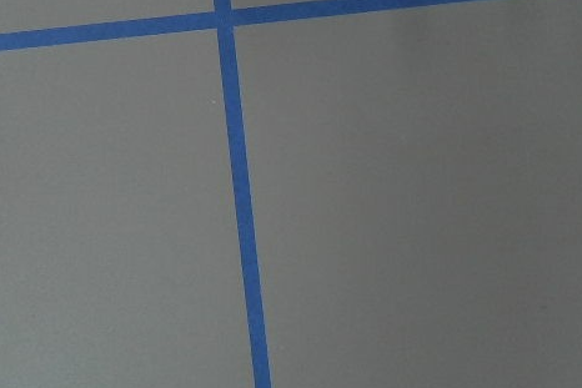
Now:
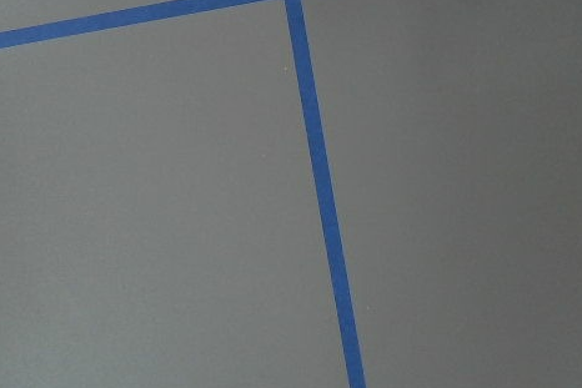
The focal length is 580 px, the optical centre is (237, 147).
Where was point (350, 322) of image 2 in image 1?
[264, 361]
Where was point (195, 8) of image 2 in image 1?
[124, 32]
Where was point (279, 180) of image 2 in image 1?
[201, 214]
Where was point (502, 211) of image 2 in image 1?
[421, 258]
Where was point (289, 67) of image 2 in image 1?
[217, 101]
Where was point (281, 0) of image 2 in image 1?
[214, 31]
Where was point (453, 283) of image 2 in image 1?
[369, 327]
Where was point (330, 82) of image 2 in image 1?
[258, 119]
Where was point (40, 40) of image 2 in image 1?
out of view
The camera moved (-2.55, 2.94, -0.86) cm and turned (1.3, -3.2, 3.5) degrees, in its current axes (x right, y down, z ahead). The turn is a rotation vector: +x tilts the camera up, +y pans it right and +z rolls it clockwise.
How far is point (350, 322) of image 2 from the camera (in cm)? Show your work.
Same point in image 1: (264, 361)
Lens distortion: small
Corrected for the turn = (264, 361) rotated by (-1.3, 3.2, -3.5) degrees = (311, 374)
Parallax in y = 374 - 322 = 52 px
Pixels from centre = 374 - 147 = 227 px
Depth = (focal length * move down - pixels from centre * move ahead) / parallax = (580 * 2.94 - 227 * (-0.86)) / 52 = (1705.2 - (-195.22)) / 52 = 1900.42 / 52 = 36.5 cm
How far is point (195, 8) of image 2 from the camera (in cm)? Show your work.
Same point in image 1: (124, 32)
Lens distortion: small
Corrected for the turn = (124, 32) rotated by (-1.3, 3.2, -3.5) degrees = (151, 53)
Parallax in y = 53 - 8 = 45 px
Pixels from centre = 53 - 147 = -94 px
Depth = (focal length * move down - pixels from centre * move ahead) / parallax = (580 * 2.94 - (-94) * (-0.86)) / 45 = (1705.2 - 80.84) / 45 = 1624.36 / 45 = 36.1 cm
